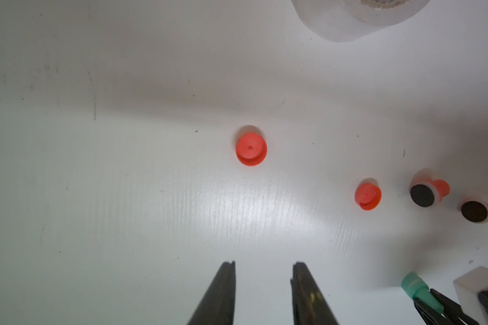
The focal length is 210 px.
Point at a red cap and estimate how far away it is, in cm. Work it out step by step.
Location: (251, 146)
Opposite edges: (236, 149), (266, 149)
Span in the image = 266 - 236 = 30 px
True span ≈ 2.6 cm
Depth = focal length × true span / span in the image = 210 × 2.6 / 30 = 18.2 cm
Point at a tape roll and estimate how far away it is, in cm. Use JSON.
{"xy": [351, 3], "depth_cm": 12.3}
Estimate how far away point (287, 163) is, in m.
0.190
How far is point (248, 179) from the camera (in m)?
0.185
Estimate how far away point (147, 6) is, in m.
0.139
